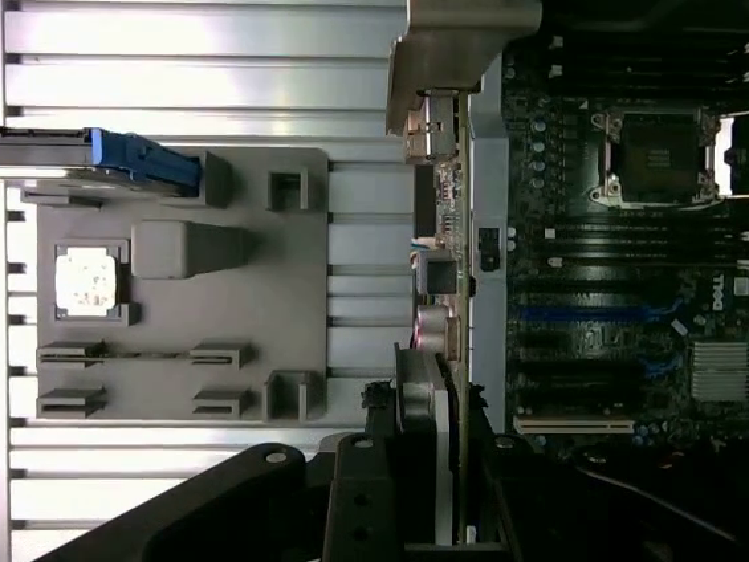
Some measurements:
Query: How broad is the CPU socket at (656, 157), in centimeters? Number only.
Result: 8.4
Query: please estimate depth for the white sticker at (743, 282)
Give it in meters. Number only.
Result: 0.391
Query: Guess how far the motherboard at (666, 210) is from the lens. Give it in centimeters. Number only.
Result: 38.7
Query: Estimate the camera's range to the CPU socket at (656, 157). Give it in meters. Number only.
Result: 0.386
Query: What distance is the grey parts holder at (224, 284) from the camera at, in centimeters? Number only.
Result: 39.6
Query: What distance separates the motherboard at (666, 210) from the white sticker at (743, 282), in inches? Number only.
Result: 3.2
